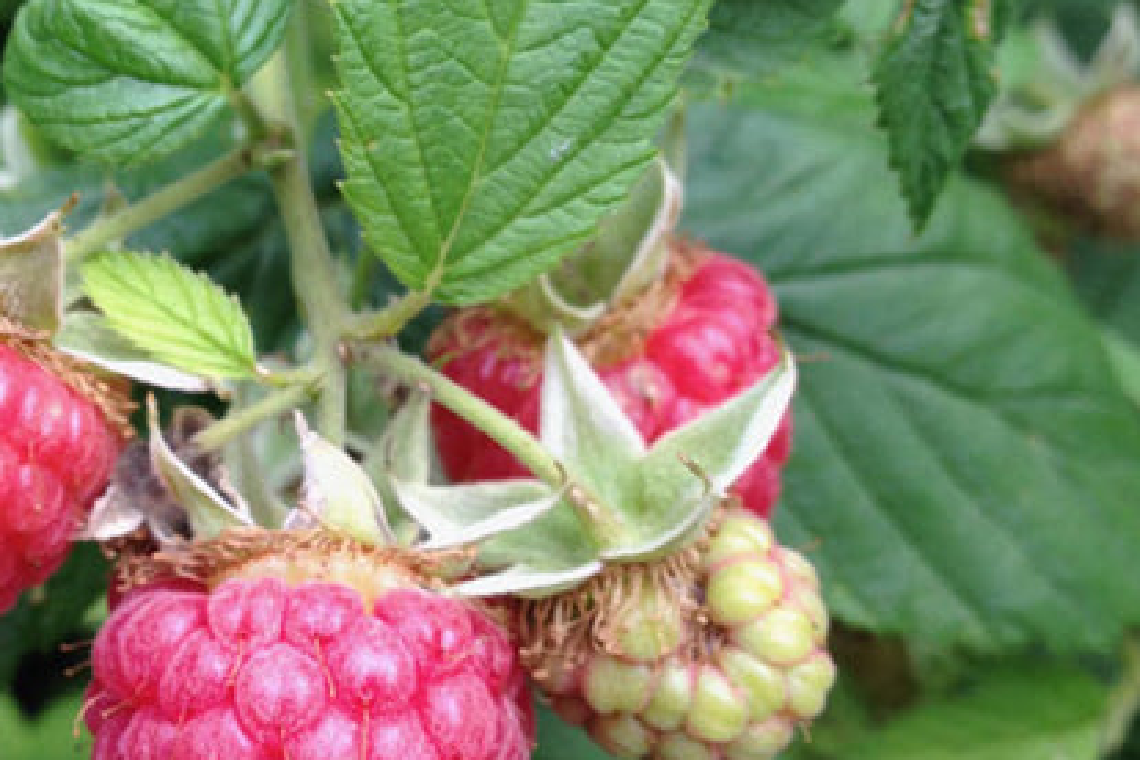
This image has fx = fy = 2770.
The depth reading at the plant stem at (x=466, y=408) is 127 mm.
